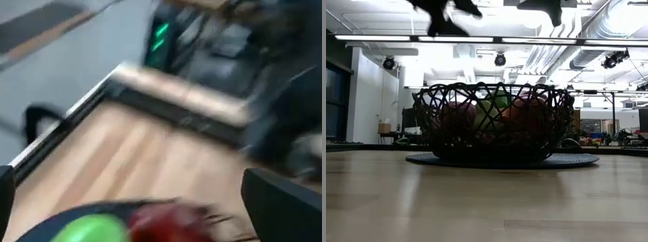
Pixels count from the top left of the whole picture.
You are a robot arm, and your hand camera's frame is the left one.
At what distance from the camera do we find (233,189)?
0.56m

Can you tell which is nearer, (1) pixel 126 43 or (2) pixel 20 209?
(2) pixel 20 209

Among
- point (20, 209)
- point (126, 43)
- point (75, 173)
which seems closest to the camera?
point (20, 209)

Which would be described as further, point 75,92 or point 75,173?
point 75,92

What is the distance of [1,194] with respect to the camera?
86 millimetres

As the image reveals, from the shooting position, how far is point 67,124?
0.56 meters

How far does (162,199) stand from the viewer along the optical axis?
50.5cm

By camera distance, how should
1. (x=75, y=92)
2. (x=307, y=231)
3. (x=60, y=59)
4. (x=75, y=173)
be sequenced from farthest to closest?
(x=60, y=59) → (x=75, y=92) → (x=75, y=173) → (x=307, y=231)

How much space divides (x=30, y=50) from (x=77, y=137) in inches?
87.75

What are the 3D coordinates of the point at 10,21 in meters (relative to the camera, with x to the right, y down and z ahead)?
(-1.452, -0.962, 2.849)

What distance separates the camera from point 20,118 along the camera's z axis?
1818mm

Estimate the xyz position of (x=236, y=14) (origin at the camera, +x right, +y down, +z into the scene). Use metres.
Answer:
(0.333, -0.480, 1.500)

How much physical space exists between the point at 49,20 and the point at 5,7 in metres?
0.54

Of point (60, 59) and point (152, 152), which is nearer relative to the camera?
point (152, 152)

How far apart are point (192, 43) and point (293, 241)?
2602 millimetres

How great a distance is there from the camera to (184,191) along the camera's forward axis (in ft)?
1.75

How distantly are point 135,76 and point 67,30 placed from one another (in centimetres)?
244.4

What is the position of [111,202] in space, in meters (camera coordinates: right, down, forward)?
(-0.076, 0.123, 0.467)

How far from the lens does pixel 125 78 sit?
754mm

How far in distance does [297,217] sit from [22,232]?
40.3 cm

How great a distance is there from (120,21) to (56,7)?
0.73 metres

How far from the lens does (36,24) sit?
9.501 ft

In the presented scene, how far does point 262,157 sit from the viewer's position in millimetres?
621
